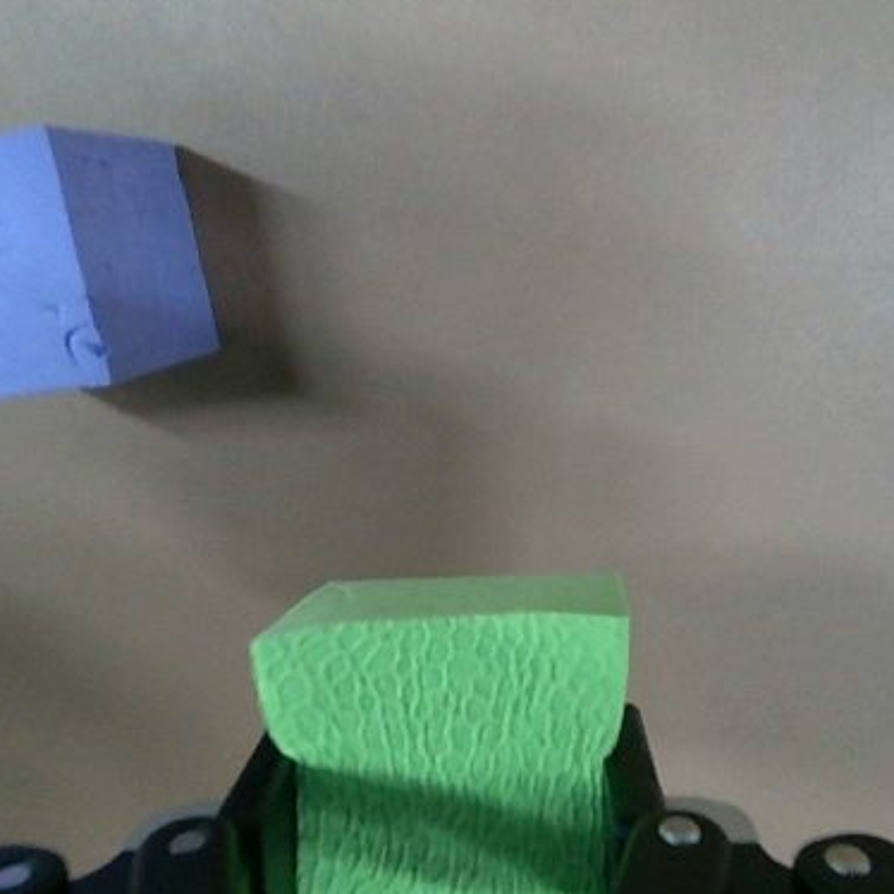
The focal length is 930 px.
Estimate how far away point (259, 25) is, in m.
0.256
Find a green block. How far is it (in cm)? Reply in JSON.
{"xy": [443, 713], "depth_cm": 13.7}
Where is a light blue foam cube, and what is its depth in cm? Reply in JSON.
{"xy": [27, 259], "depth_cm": 21.7}
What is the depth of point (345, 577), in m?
0.290
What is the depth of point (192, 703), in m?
0.310
